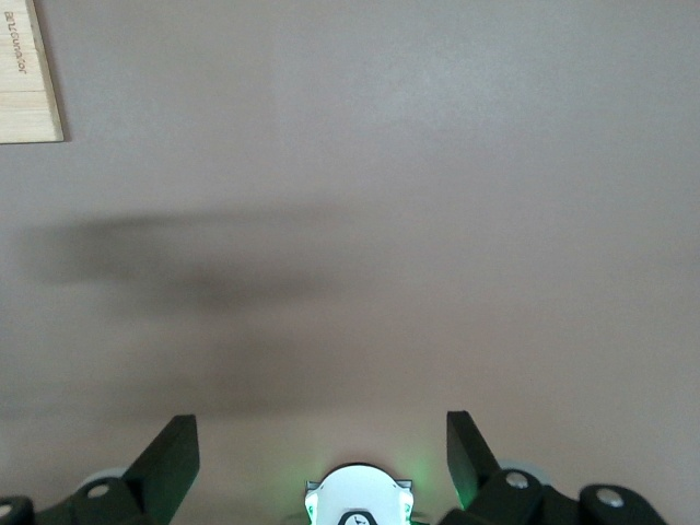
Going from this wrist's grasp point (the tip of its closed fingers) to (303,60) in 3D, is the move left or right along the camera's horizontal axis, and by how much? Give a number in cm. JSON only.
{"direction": "left", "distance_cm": 5.3}

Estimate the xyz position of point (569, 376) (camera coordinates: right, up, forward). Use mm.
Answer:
(346, -180, 671)

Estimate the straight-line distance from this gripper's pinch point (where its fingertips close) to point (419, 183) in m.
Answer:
0.473

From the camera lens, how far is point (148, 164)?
1.948 ft

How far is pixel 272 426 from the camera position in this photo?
2.336ft

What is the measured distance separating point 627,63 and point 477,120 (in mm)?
200

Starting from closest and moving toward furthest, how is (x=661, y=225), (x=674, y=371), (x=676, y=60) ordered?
(x=676, y=60) → (x=661, y=225) → (x=674, y=371)

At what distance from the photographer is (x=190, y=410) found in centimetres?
70.8

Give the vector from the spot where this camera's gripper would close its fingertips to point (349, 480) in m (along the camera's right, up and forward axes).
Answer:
(0.005, -0.302, 0.540)

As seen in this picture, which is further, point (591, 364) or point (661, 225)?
point (591, 364)

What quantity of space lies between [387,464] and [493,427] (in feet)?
0.629

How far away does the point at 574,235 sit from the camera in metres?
0.606

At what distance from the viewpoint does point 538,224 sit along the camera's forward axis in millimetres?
603

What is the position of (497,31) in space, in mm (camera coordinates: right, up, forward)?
(184, 296, 534)

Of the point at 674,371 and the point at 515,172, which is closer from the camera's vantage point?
the point at 515,172

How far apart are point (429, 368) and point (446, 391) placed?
0.052 m

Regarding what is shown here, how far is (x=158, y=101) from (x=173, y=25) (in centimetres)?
9.7

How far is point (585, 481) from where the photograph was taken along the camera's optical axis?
72.8 centimetres

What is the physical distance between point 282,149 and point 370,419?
45.2 centimetres

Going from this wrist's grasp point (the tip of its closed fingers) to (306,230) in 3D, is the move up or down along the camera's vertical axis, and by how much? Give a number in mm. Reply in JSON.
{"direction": "up", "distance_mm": 109}

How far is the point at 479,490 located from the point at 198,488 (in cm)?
79.1

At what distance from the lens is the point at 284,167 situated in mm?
590

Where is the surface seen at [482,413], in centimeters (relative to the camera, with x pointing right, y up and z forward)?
(21.5, -24.7, 69.5)

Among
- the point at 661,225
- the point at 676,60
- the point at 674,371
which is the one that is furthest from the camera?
the point at 674,371

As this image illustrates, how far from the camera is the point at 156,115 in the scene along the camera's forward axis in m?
0.574

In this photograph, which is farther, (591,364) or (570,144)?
(591,364)

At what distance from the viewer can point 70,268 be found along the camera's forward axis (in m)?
0.641
